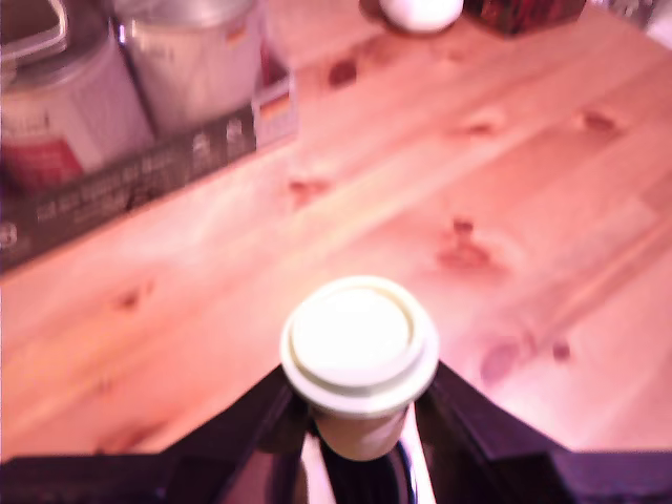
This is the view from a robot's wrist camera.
<question>So how far away from us is the point at (47, 422) in this picture? Tell me briefly.</question>
<answer>26.7 cm or so.</answer>
<question>For this image, determine the depth of the capsule seen at (359, 354). Tell me briefly.</question>
<answer>The camera is 9.3 cm from the capsule seen at (359, 354).</answer>
<question>If I'm looking through this camera, how far away is the point at (83, 382)? Tell me briefly.</question>
<answer>About 27.9 cm from the camera.</answer>
<question>How far do you reckon the capsule seen at (359, 354) is from the point at (47, 422)? Tell me briefly.</question>
<answer>My estimate is 25.0 cm.</answer>
<question>Is the point at (524, 436) farther from the camera than the point at (107, 84), or is it the other way around? Tell me briefly.</question>
<answer>The point at (107, 84) lies farther out.</answer>
<question>ok so the point at (394, 356) and the point at (120, 102), which one is further away from the camera in this shot
Tell me briefly.</question>
<answer>Farther: the point at (120, 102)</answer>
<question>Need depth of the point at (255, 378) from the camera. Tell me briefly.</question>
<answer>Roughly 28.3 cm from the viewpoint.</answer>
<question>Any idea how far the point at (83, 382) is from the point at (255, 378)? Tell me briefly.</question>
<answer>They're about 9.9 cm apart.</answer>
